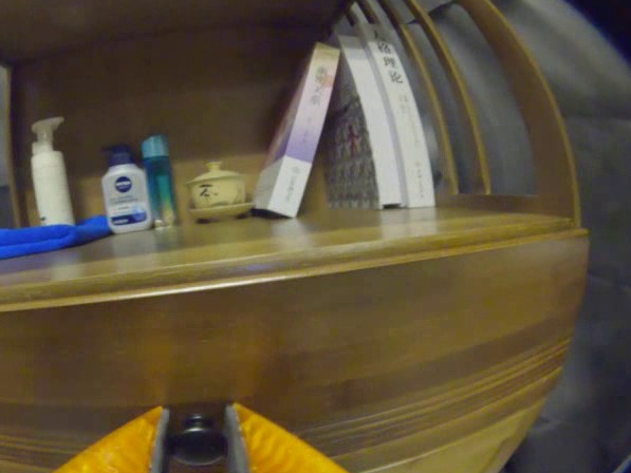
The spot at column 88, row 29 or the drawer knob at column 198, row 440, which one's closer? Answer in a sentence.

It's the drawer knob at column 198, row 440.

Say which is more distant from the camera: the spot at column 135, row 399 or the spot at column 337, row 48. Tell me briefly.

The spot at column 337, row 48.

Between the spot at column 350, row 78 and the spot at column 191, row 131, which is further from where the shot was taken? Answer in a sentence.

That would be the spot at column 191, row 131.

